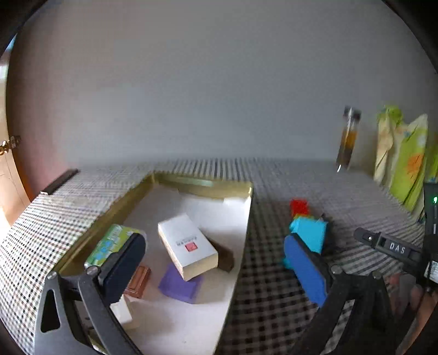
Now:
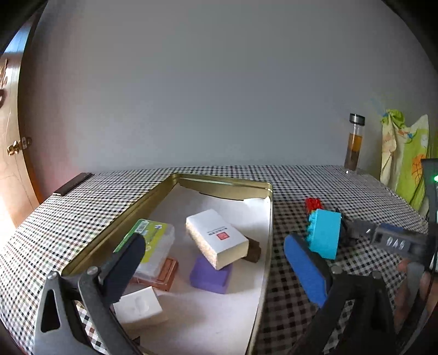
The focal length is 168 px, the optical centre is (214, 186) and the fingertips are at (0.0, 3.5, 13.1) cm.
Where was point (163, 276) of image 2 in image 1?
[134, 284]
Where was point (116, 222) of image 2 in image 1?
[96, 224]
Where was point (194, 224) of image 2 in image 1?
[164, 232]
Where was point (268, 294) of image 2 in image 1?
[239, 306]
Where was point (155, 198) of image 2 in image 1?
[133, 201]
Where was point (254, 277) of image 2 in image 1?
[225, 288]
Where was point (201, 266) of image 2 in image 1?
[171, 276]
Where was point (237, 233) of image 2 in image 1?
[206, 244]
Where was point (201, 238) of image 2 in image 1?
[170, 248]
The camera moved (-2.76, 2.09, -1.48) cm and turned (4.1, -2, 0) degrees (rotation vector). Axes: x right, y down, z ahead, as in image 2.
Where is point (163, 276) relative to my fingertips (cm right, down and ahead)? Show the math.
Same point in image 1: (134, 284)
Lens distortion: too large to triangulate
Depth ≈ 15.2 cm
Right of the camera ≈ -5.3 cm
Down from the camera ≈ 9.5 cm
Offset = (right, down, depth) - fingertips = (-5.3, 9.5, 15.2) - (0.0, 3.5, 13.1) = (-5.3, 6.0, 2.1) cm
Between the fingers? no
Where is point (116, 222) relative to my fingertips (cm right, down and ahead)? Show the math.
Same point in image 1: (96, 224)
Lens distortion: too large to triangulate
Depth ≈ 19.5 cm
Right of the camera ≈ -13.2 cm
Down from the camera ≈ 4.9 cm
Offset = (right, down, depth) - fingertips = (-13.2, 4.9, 19.5) - (0.0, 3.5, 13.1) = (-13.2, 1.4, 6.4) cm
Between the fingers? no
